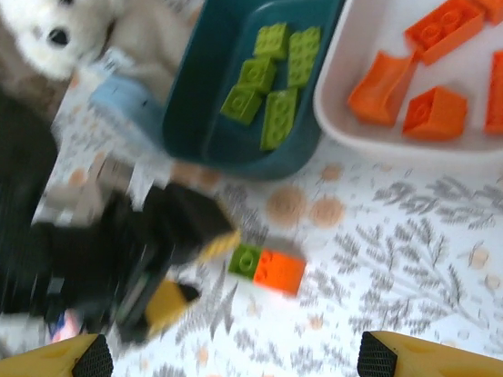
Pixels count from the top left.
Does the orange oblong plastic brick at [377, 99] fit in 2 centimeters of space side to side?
nope
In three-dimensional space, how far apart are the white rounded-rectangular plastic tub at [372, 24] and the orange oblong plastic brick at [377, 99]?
9.4 centimeters
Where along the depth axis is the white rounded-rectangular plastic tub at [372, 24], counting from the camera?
33.2 centimeters
